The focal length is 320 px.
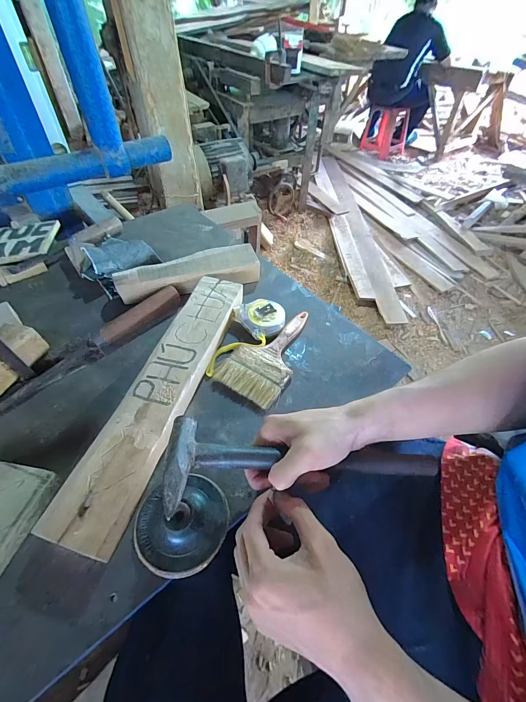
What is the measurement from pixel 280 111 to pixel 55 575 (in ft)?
6.767

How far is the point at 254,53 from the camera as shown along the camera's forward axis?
1.463 meters

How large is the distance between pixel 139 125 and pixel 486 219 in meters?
2.295

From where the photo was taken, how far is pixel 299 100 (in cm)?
167.0

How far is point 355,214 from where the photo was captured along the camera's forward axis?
213.9 centimetres

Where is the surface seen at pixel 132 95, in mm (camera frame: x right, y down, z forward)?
(-405, -795, 983)

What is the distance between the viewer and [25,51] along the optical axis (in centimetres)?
63.8

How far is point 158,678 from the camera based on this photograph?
33.4 centimetres

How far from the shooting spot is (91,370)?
1.457ft

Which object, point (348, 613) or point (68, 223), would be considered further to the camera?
point (68, 223)

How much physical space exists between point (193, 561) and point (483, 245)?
239.6cm

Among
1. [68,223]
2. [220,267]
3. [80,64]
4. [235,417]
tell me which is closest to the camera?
[80,64]

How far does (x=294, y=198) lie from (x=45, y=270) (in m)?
1.808

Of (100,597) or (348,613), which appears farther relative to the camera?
(100,597)

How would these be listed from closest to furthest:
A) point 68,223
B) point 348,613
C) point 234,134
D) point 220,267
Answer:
point 348,613 < point 220,267 < point 68,223 < point 234,134

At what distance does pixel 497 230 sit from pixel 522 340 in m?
2.267

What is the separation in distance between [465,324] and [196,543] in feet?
5.770

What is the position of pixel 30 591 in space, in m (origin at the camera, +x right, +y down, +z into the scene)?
(-0.209, 0.216, 0.284)

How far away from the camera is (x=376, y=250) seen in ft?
6.352

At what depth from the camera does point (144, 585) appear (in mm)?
293

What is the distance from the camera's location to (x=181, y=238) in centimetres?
66.8

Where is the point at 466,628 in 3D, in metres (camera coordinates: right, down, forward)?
(0.175, 0.238, 0.272)

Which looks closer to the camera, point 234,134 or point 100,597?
point 100,597
